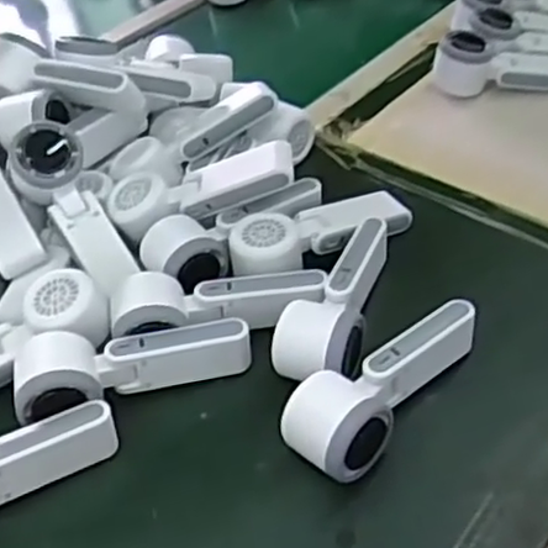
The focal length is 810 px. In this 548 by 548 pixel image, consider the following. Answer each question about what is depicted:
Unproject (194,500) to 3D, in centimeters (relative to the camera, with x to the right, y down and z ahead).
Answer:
(-5.2, 14.8, 53.4)

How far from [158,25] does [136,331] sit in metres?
0.67

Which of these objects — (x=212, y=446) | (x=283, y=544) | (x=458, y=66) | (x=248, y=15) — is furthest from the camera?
(x=248, y=15)

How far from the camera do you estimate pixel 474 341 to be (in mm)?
597

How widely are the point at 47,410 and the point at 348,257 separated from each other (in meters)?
0.25

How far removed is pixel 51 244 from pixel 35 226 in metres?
0.02

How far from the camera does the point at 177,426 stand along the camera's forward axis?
22.73 inches

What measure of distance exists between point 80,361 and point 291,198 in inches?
9.12

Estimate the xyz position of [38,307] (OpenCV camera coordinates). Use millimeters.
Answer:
(-175, 25, 609)

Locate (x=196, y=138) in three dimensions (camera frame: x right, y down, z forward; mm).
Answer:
(-70, -123, 737)

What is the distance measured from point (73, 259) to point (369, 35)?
622mm

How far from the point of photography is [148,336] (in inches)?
23.14

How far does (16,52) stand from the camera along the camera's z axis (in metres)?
0.75

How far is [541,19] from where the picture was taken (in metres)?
0.90

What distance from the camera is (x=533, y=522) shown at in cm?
50.4

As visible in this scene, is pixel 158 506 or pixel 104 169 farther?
pixel 104 169

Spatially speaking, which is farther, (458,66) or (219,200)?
(458,66)

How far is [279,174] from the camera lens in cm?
65.4

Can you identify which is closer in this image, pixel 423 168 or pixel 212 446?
pixel 212 446

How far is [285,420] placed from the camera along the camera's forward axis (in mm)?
531

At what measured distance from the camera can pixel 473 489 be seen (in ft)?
1.71

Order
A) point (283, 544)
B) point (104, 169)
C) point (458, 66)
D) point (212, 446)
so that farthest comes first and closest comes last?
1. point (458, 66)
2. point (104, 169)
3. point (212, 446)
4. point (283, 544)

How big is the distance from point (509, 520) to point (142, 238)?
0.36m
